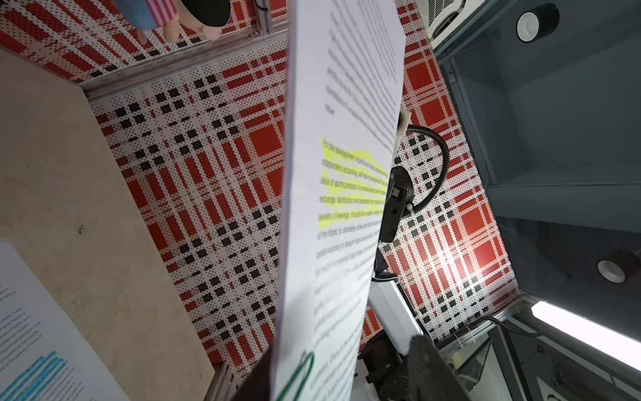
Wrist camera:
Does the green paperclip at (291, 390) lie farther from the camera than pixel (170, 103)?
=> no
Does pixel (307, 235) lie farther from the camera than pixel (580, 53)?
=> no
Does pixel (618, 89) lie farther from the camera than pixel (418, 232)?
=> yes
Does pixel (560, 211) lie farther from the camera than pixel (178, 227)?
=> yes
